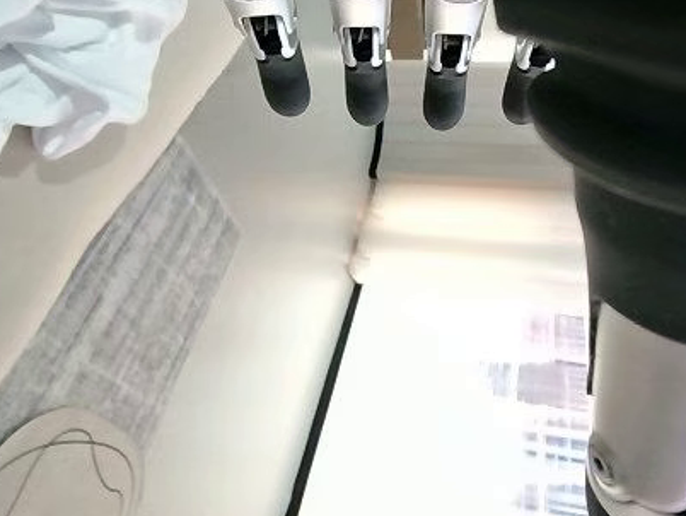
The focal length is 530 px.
Which one is more distant from the lens: pixel (338, 354) or pixel (149, 489)?
=> pixel (338, 354)
Tell me the distance from the viewpoint to pixel (34, 480).
=> It's 939 mm away.
Would you say pixel (82, 190) lies more than 600 mm from where the camera is?
=> Nope
dist pixel (82, 190) to pixel (563, 98)?
=> Around 433 mm, point to point.
Is it pixel (453, 74) or pixel (606, 335) that's closer to the camera?
=> Pixel (606, 335) is the nearer one.
please estimate depth for pixel (563, 98)
=> Its depth is about 60 mm.
